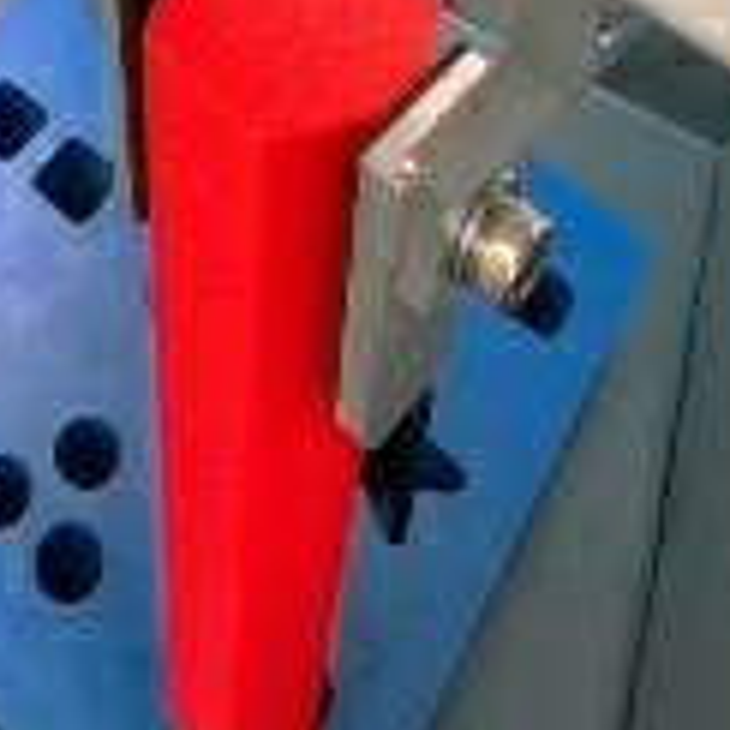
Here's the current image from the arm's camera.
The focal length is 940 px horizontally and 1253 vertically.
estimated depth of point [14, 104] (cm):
31.9
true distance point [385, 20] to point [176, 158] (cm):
3.1
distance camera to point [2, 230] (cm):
28.8
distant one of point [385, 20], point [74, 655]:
point [74, 655]
